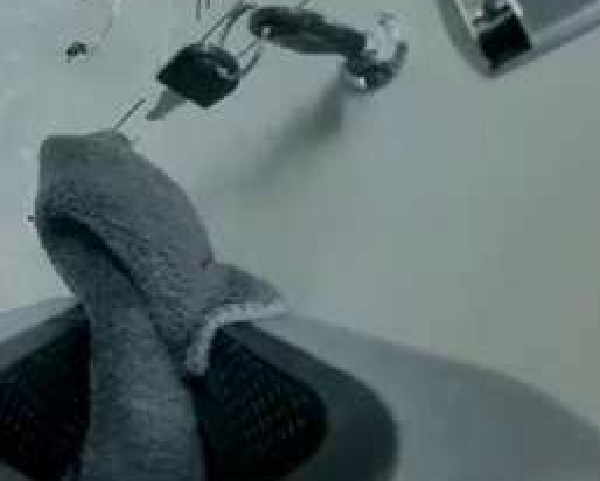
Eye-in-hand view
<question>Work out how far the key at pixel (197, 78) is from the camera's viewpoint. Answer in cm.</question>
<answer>About 9.5 centimetres from the camera.</answer>
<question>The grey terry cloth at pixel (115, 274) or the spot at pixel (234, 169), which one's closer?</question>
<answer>The grey terry cloth at pixel (115, 274) is the nearer one.</answer>
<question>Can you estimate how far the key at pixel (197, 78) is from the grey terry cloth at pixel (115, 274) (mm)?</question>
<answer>That's roughly 63 millimetres.</answer>
